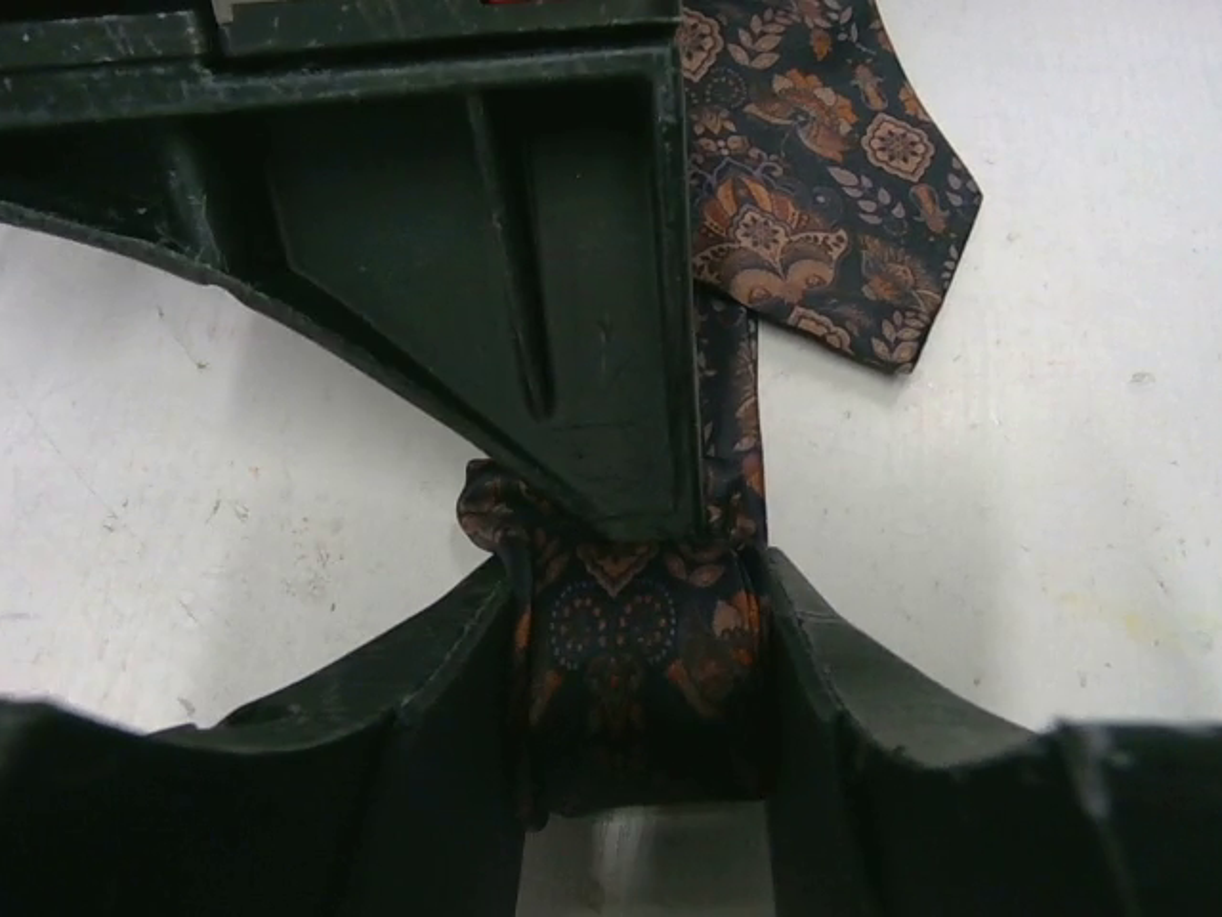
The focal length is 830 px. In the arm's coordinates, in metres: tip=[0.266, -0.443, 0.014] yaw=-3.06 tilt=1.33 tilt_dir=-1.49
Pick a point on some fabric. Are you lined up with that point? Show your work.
Fabric: at (833, 190)
Spot straight below the gripper: (650, 562)
Gap right in the image ~ 0.038 m
Gap up in the image ~ 0.083 m
Image right, in the arm's axes = (cos(yaw), sin(yaw)) = (cos(-3.06), sin(-3.06)) = (-0.997, -0.082)
Image up, in the arm's axes = (-sin(yaw), cos(yaw)) = (0.082, -0.997)
Move = gap right * image right + gap up * image up = 0.038 * (-0.997, -0.082) + 0.083 * (0.082, -0.997) = (-0.031, -0.086) m
New position = tip + move = (0.266, -0.443) + (-0.031, -0.086) = (0.235, -0.529) m
Distance to move = sqrt((-0.031)**2 + (-0.086)**2) = 0.091 m
Lined up (within 0.02 m)? 0.091 >= 0.02, so no
